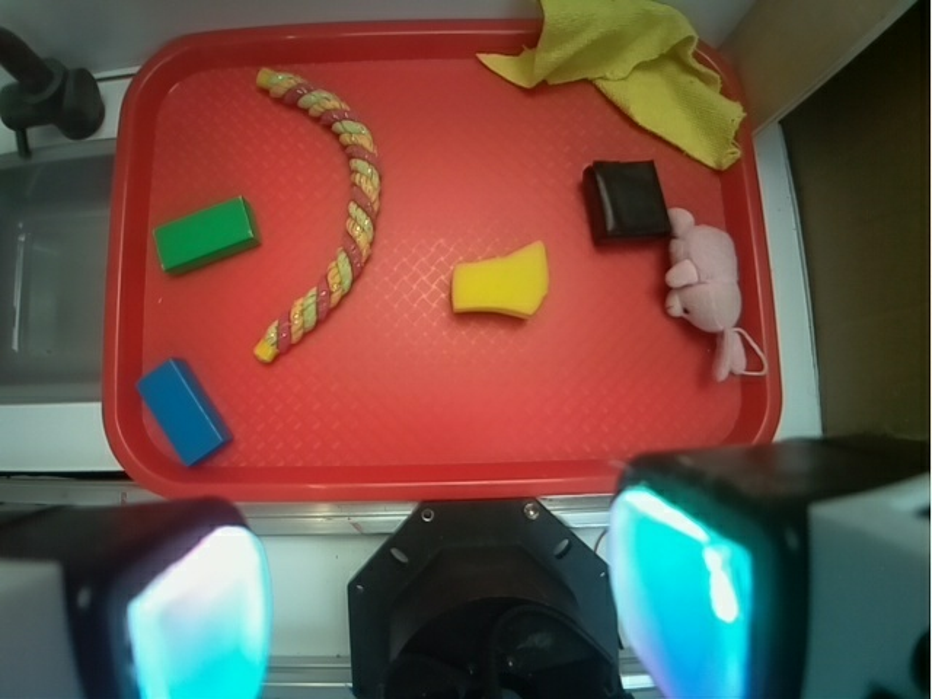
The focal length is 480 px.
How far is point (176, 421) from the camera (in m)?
0.285
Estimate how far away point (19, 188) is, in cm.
31.4
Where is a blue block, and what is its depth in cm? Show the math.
Location: (176, 399)
Edges: (156, 369), (210, 452)
Size in pixels = √((210 - 156)² + (452 - 369)²) = 99 px
True size ≈ 6.1 cm
Depth = focal length × true size / size in pixels = 480 × 6.1 / 99 = 29.6 cm
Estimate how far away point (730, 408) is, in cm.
30.5
